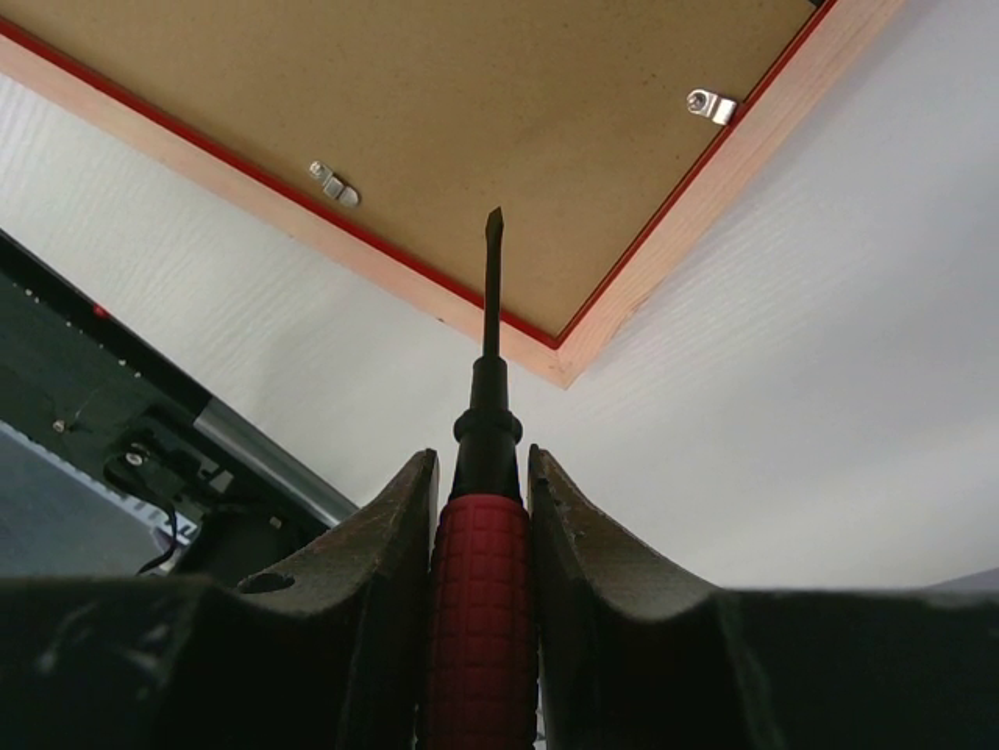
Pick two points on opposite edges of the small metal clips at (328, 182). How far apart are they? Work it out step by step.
True size ~ 2.3 cm
Edge pixels: (309, 167), (357, 205)
Size in pixels = sqrt((357 - 309)**2 + (205 - 167)**2) = 61 px
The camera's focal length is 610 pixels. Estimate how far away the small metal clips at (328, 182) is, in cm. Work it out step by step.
Depth = focal length * true size / size in pixels = 610 * 2.3 / 61 = 23.0 cm
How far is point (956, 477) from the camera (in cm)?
28.4
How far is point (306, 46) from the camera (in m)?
0.212
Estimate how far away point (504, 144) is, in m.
0.221
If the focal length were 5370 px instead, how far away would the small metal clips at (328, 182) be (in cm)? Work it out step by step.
Depth = focal length * true size / size in pixels = 5370 * 2.3 / 61 = 202.5 cm
